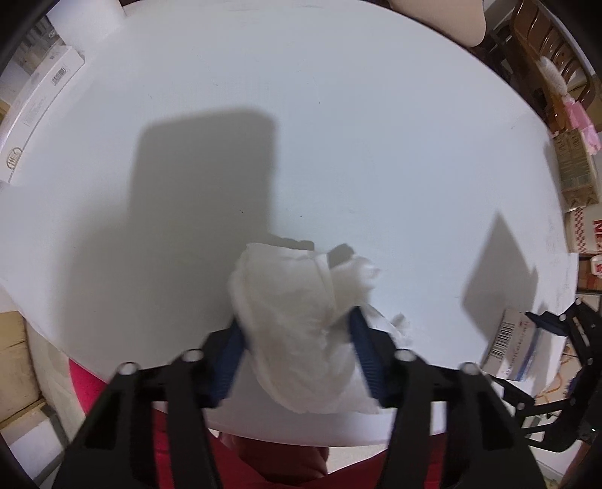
What depth would a depth sensor at the camera report for the surface at (110, 175)?
(A) 117mm (B) 62mm
(A) 117mm
Can you estimate how far the surface at (337, 154) is from the surface at (320, 422)?
(A) 1469mm (B) 365mm (C) 732mm (D) 182mm
(D) 182mm
i need the depth for the surface at (337, 154)
(A) 134mm (B) 68mm
(A) 134mm
i need the depth for the surface at (467, 314)
(A) 64mm (B) 141mm (C) 95mm (D) 43mm
(B) 141mm
Measure the straight-line distance from the surface at (110, 175) to the surface at (443, 96).
(A) 620mm (B) 287mm
(B) 287mm
